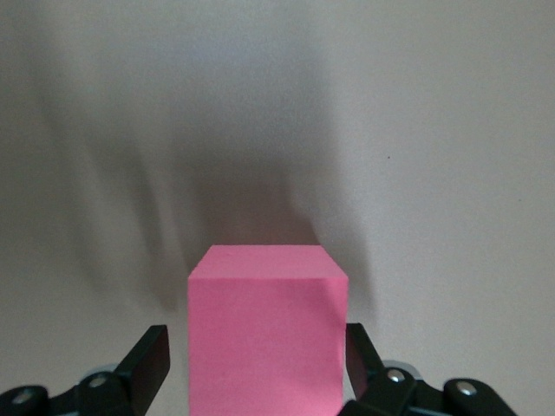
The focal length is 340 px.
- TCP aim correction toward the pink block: right by 0.7 cm, up by 3.2 cm
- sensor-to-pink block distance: 11.7 cm
